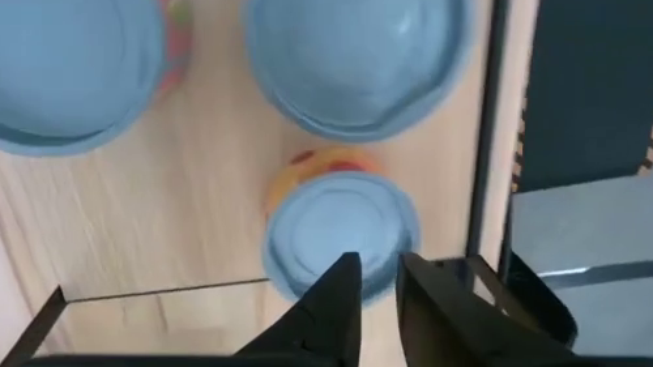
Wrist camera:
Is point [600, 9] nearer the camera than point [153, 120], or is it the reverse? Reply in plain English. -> The nearer one is point [153, 120].
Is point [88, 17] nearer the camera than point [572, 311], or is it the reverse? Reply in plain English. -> The nearer one is point [88, 17].
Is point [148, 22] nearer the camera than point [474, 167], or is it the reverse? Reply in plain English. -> The nearer one is point [148, 22].
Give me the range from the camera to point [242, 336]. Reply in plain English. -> It's roughly 0.274 m from the lens.
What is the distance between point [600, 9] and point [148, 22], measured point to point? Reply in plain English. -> Close to 1.268 m.
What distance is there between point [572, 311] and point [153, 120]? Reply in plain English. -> About 1.713 m apart.
